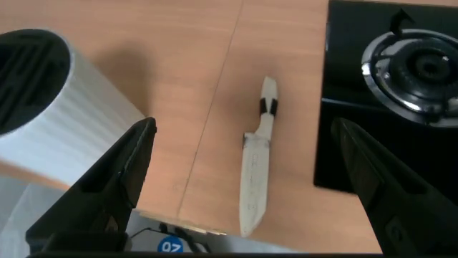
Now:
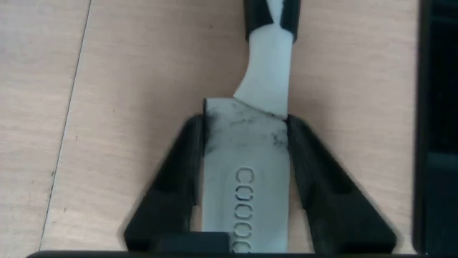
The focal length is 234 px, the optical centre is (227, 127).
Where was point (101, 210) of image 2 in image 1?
[210, 167]
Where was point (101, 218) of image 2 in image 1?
[209, 170]
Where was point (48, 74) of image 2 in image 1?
[196, 121]
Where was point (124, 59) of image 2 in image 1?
[222, 119]
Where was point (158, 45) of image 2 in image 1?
[234, 115]
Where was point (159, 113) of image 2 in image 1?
[233, 137]
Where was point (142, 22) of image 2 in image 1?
[229, 107]
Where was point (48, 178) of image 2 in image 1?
[193, 155]
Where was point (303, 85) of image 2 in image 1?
[284, 132]
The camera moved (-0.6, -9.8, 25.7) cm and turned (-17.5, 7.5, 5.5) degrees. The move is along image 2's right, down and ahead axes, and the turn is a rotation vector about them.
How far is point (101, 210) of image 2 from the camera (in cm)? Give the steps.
In image 1: (210, 167)
Lens distortion: small
Corrected for the turn = (210, 167) rotated by (17.5, -7.5, -5.5) degrees = (179, 98)
Parallax in y = 98 − 210 = -112 px
Pixels from centre = 98 − 127 = -29 px
Depth = (focal length × move down − pixels from centre × move ahead) ÷ parallax = (234 × (-9.8) − (-29) × 25.7) ÷ (-112) = (-2293.2 − (-745.3)) ÷ (-112) = -1547.9 ÷ (-112) = 13.8 cm
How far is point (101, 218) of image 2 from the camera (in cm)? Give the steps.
In image 1: (209, 170)
Lens distortion: small
Corrected for the turn = (209, 170) rotated by (17.5, -7.5, -5.5) degrees = (179, 101)
Parallax in y = 101 − 218 = -117 px
Pixels from centre = 101 − 127 = -26 px
Depth = (focal length × move down − pixels from centre × move ahead) ÷ parallax = (234 × (-9.8) − (-26) × 25.7) ÷ (-117) = (-2293.2 − (-668.2)) ÷ (-117) = -1625 ÷ (-117) = 13.9 cm
